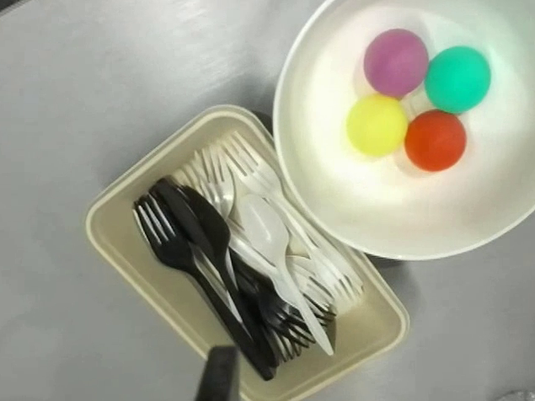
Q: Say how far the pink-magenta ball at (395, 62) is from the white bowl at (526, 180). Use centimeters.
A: 10.9 cm
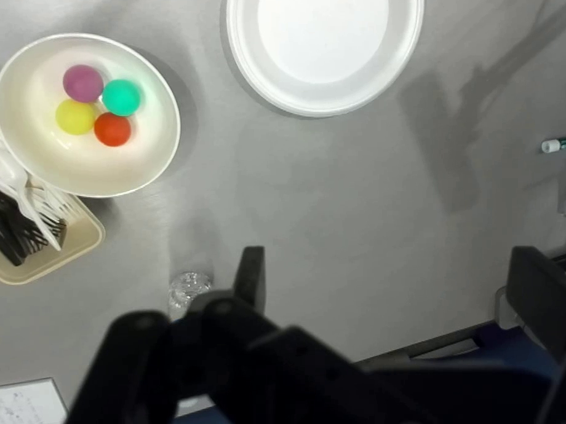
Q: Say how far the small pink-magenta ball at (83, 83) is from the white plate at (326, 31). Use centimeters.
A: 27.4 cm
